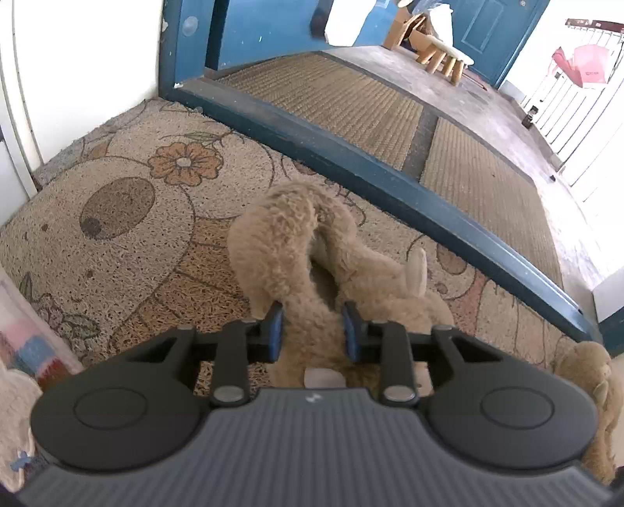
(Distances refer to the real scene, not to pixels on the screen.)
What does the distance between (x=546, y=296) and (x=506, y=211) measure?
0.930 ft

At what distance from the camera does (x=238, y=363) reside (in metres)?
0.073

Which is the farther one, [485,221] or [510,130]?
[510,130]

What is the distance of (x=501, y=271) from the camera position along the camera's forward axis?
0.308m

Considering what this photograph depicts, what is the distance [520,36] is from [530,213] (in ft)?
6.743

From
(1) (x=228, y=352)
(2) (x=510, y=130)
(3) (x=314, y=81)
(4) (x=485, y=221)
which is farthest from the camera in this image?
(2) (x=510, y=130)

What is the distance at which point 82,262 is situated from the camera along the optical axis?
7.35 inches

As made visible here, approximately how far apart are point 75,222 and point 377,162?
346 mm

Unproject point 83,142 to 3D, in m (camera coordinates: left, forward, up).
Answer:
(0.286, 0.259, 0.121)

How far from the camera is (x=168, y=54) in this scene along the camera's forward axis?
0.302 m

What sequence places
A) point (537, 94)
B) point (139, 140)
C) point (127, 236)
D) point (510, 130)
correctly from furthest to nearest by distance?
point (537, 94) → point (510, 130) → point (139, 140) → point (127, 236)

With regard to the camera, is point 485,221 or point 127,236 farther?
point 485,221

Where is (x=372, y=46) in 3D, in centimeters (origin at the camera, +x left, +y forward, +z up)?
(-27.9, 114.0, 92.1)

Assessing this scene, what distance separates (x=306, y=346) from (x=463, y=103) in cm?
125.6

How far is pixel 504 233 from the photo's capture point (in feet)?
1.550

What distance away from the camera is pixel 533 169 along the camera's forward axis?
0.870m

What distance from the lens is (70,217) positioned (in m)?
0.203

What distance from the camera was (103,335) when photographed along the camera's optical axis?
0.534ft

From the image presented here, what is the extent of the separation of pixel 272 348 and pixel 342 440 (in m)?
0.058

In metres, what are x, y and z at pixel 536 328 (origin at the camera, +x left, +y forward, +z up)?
(-0.298, 0.290, -0.119)

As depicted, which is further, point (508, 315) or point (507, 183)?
point (507, 183)

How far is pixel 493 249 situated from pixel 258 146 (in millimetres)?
326

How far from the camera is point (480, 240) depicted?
0.328 metres
